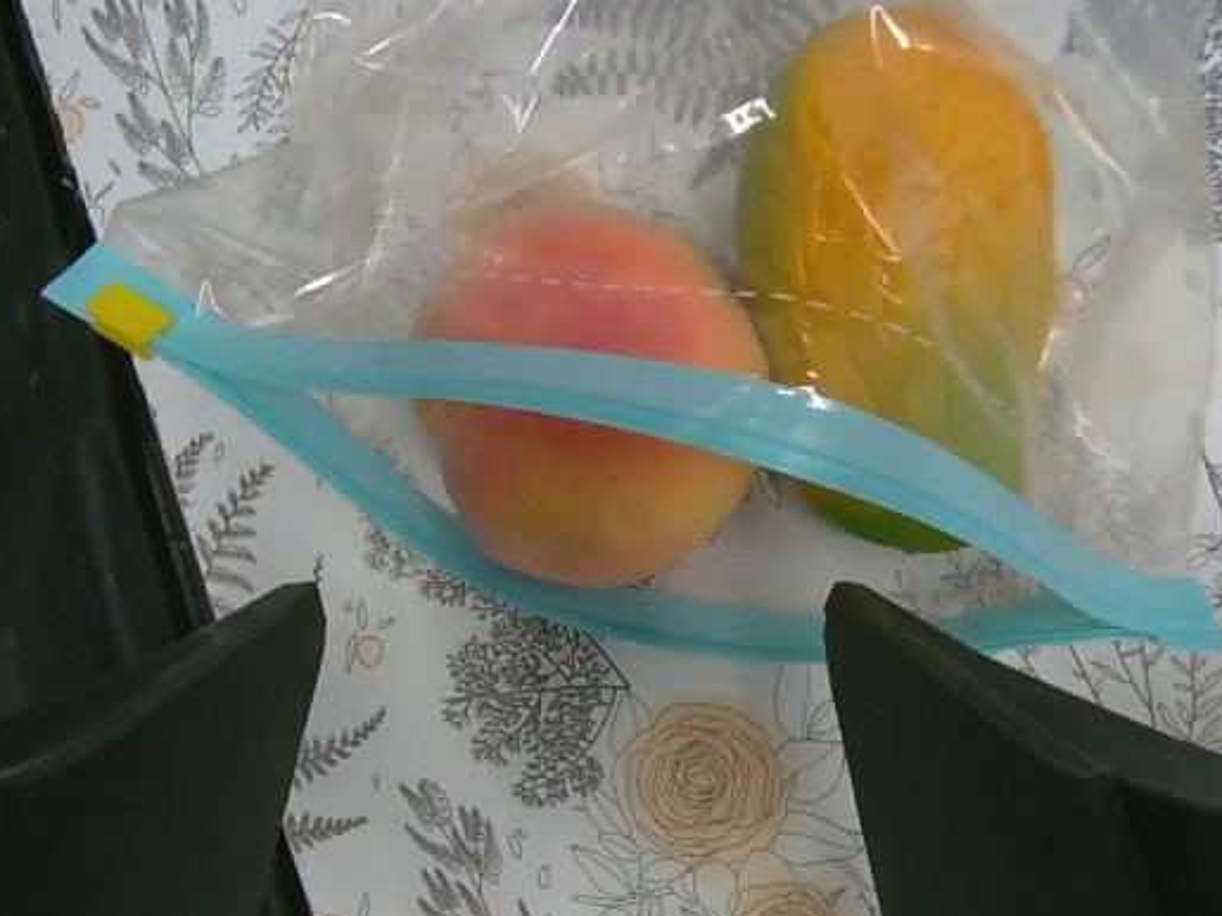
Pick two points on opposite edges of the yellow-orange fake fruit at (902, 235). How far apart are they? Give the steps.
True size ≈ 6.6 cm
Endpoints: (738, 203), (1054, 266)
Size in the image = √((1054 − 738)² + (266 − 203)²) = 322 px
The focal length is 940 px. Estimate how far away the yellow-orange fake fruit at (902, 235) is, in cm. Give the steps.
Depth = focal length × true size / size in the image = 940 × 6.6 / 322 = 19.3 cm
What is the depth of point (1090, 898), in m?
0.072
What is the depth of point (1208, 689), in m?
0.211
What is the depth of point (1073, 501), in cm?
21.8
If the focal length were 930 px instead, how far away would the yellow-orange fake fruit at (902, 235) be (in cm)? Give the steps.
Depth = focal length × true size / size in the image = 930 × 6.6 / 322 = 19.1 cm
